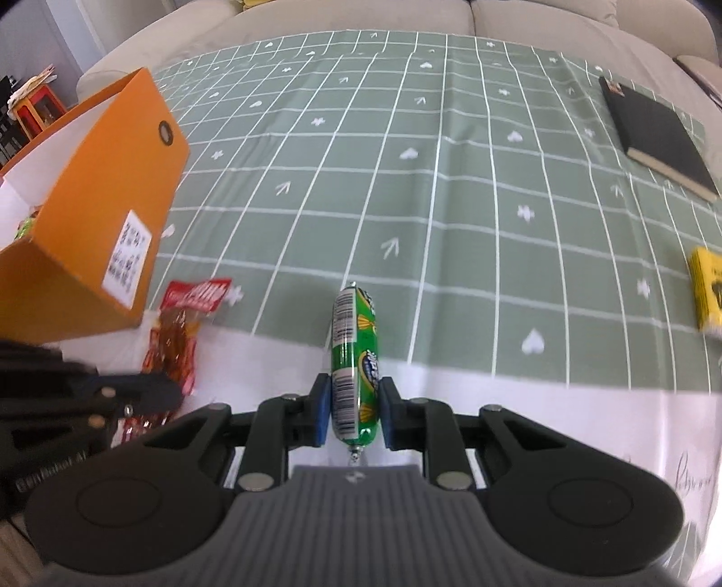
What's the depth to the spot at pixel (307, 215)? (in cm) Leave out the unit. -> 24.0
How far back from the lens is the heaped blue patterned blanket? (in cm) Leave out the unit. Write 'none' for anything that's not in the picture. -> none
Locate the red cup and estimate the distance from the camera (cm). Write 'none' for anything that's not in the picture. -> none
What's the z-distance of the green sausage from the camera? (in cm) Leave out the unit. Write 'none' for anything that's not in the picture. -> 13.9
